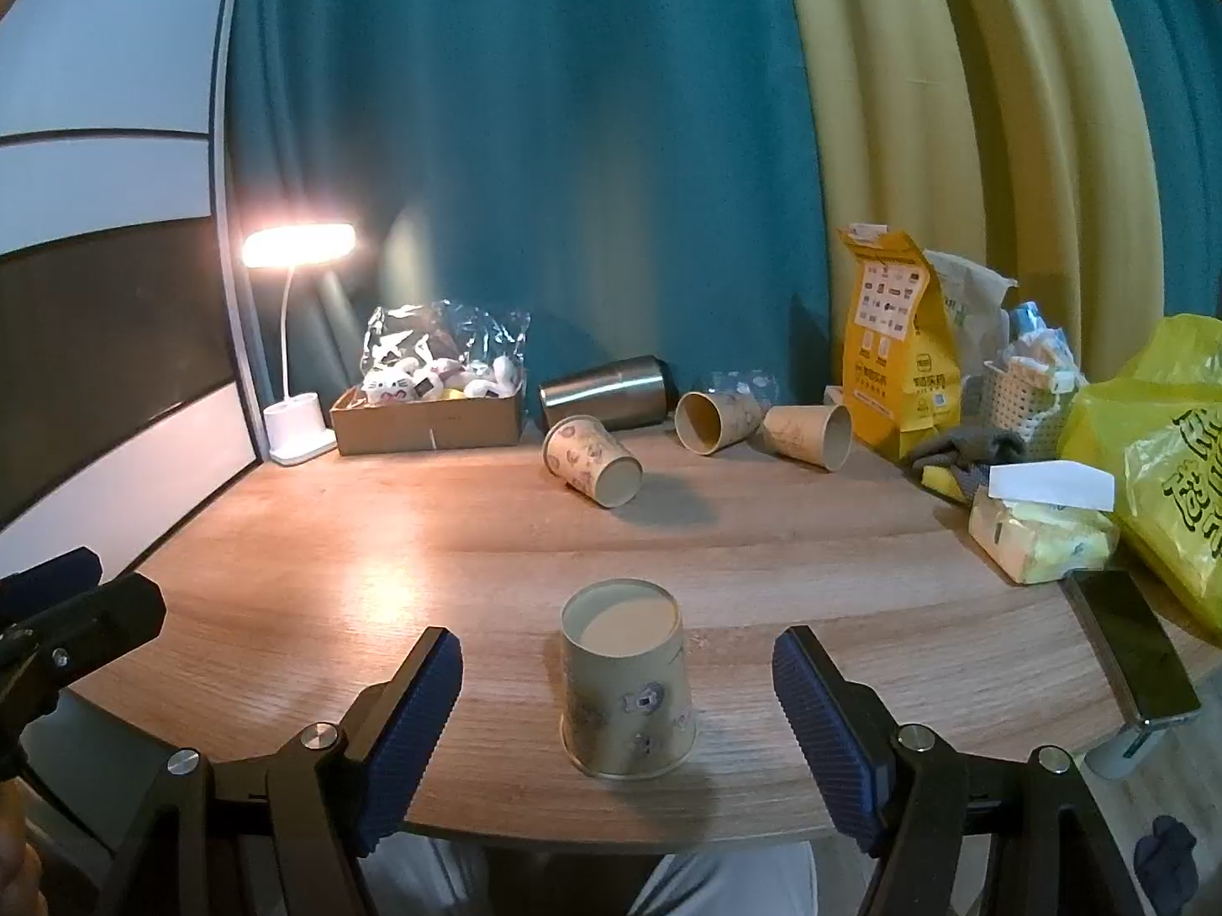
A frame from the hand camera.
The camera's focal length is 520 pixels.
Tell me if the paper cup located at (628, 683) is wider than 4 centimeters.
Yes
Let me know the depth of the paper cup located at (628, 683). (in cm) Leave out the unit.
20.4
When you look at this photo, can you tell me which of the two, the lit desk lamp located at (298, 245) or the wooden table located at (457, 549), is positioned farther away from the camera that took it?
lit desk lamp
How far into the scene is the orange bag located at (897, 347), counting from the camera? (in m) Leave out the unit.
0.479
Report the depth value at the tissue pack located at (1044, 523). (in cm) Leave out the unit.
30.1
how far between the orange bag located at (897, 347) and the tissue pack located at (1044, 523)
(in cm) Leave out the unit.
25.4
